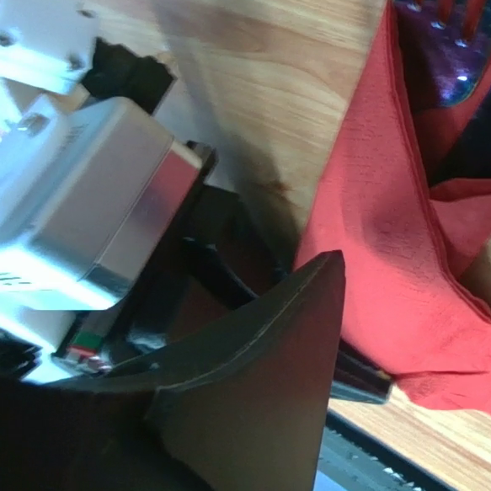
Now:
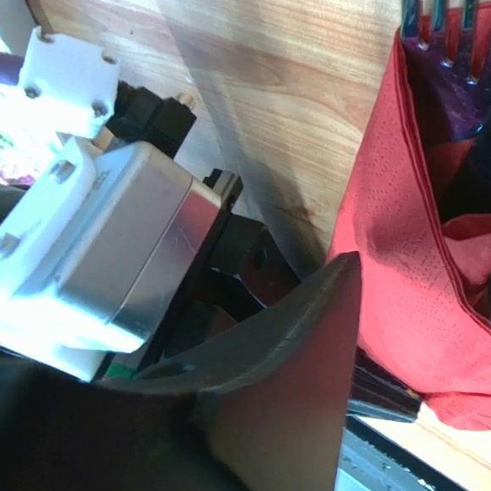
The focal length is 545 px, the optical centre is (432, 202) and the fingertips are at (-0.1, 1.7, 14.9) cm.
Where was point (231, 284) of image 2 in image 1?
[205, 254]
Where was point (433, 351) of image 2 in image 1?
[409, 326]
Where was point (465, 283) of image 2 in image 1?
[449, 249]
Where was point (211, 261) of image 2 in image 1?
[185, 230]
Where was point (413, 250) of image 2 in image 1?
[395, 217]
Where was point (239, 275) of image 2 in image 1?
[214, 246]
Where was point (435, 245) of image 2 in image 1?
[419, 211]
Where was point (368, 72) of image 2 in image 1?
[354, 36]
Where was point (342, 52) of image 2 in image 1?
[328, 16]
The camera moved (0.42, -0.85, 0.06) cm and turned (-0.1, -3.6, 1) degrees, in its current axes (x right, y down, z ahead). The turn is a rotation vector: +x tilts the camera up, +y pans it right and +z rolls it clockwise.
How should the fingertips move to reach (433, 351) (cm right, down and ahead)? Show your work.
In image 1: (409, 326)
Lens distortion: small
Without the rotation = (409, 326) rotated by (0.1, 3.6, -1) degrees = (445, 325)
Shift in y = 325 - 351 = -26 px
Pixels from centre = 325 - 202 = 123 px
Depth = (focal length × move down - pixels from centre × move ahead) / shift = (545 × (-0.85) - 123 × 0.06) / (-26) = (-463.25 - 7.38) / (-26) = -470.63 / (-26) = 18.1 cm
Right of the camera = (x - centre x) × depth / focal length = (433 - 432) × 18.1 / 545 = 0.0 cm
Down from the camera = (y - centre y) × depth / focal length = (351 - 202) × 18.1 / 545 = 4.9 cm
From the fingertips = (right, down, depth) - fingertips = (0.0, 4.9, 18.1) - (-0.1, 1.7, 14.9) = (0.1, 3.2, 3.2) cm
Between the fingers? no
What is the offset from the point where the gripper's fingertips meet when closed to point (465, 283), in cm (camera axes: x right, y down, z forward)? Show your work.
In image 1: (449, 249)
Lens distortion: small
Without the rotation = (449, 249) rotated by (0.1, 3.6, -1) degrees = (484, 248)
Shift in y = 248 - 283 = -35 px
Pixels from centre = 248 - 202 = 46 px
Depth = (focal length × move down - pixels from centre × move ahead) / shift = (545 × (-0.85) - 46 × 0.06) / (-35) = (-463.25 - 2.76) / (-35) = -466.01 / (-35) = 13.3 cm
Right of the camera = (x - centre x) × depth / focal length = (465 - 432) × 13.3 / 545 = 0.8 cm
Down from the camera = (y - centre y) × depth / focal length = (283 - 202) × 13.3 / 545 = 2.0 cm
From the fingertips = (right, down, depth) - fingertips = (0.8, 2.0, 13.3) - (-0.1, 1.7, 14.9) = (0.9, 0.3, -1.6) cm
Between the fingers? maybe
